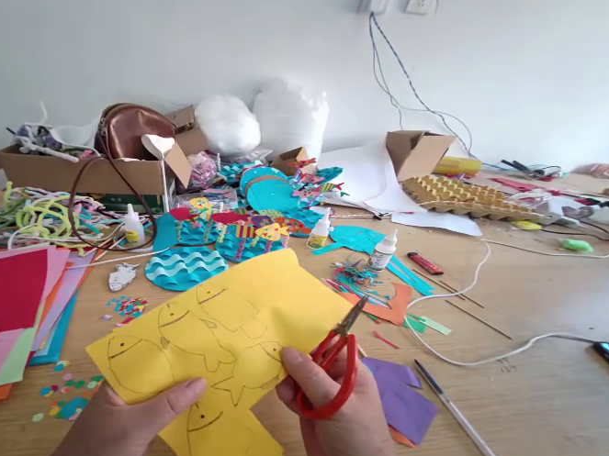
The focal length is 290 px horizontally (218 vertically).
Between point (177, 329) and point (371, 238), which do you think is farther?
point (371, 238)

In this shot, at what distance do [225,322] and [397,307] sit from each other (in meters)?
0.36

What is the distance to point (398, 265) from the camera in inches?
24.66

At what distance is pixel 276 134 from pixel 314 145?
146mm

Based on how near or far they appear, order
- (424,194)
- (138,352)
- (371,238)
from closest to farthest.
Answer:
(138,352), (371,238), (424,194)

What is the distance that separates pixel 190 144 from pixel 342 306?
2.745ft

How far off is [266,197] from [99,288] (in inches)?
19.05

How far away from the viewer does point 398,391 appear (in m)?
0.34

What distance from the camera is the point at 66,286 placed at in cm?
36.6

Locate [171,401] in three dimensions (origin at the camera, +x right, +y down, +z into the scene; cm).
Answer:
(-8.2, 14.5, 15.9)

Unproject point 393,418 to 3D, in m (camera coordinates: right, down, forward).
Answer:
(0.089, 0.261, 0.310)

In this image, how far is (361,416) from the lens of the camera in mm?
190

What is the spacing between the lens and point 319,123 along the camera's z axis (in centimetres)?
102.8

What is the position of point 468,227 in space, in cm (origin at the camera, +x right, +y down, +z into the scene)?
(41.3, 0.1, 87.4)

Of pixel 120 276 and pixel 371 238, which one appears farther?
pixel 371 238

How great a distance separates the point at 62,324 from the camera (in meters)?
0.31

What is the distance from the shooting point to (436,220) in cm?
88.3

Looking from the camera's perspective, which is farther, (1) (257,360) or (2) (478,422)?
(2) (478,422)

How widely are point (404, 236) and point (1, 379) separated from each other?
797 millimetres

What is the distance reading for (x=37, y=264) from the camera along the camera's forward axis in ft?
1.25

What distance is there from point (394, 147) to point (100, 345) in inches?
47.22

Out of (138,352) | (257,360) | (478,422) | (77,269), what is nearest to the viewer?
(138,352)

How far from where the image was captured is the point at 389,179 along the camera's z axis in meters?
1.08
